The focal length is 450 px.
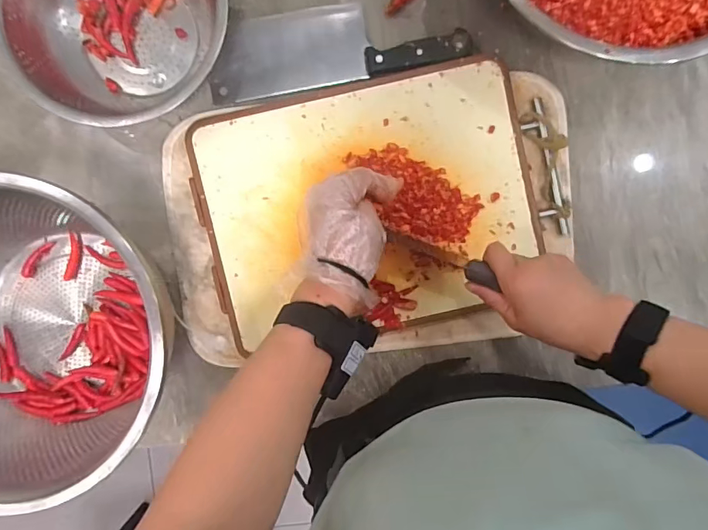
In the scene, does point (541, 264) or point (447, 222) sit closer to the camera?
point (541, 264)

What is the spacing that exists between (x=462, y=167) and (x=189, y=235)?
0.304 metres

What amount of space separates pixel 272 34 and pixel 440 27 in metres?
0.181

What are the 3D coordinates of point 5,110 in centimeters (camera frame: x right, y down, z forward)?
(-37.6, -16.7, 49.9)

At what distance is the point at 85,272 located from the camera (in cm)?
50.1

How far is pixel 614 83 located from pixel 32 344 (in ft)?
2.288

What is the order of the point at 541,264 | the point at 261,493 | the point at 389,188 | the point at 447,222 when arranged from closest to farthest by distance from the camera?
1. the point at 261,493
2. the point at 541,264
3. the point at 389,188
4. the point at 447,222

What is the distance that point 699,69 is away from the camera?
47.3 centimetres

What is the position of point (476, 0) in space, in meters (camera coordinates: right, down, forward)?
(0.131, -0.282, 0.481)

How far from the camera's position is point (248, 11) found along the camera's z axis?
491 millimetres

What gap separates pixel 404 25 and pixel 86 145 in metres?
0.370

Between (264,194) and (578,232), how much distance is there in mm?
346

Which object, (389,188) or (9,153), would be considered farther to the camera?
(9,153)

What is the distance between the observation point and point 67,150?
0.501 meters

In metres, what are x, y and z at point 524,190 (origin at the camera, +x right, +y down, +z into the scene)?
(0.181, -0.079, 0.475)

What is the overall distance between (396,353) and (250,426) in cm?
24.4

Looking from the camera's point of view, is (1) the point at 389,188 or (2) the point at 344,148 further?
(2) the point at 344,148

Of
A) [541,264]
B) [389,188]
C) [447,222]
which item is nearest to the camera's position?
[541,264]

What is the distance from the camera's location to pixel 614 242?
0.491 metres

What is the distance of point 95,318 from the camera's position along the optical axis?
491mm

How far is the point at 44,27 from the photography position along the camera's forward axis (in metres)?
0.464

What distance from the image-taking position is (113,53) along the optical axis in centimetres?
49.4

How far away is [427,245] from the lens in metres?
0.460
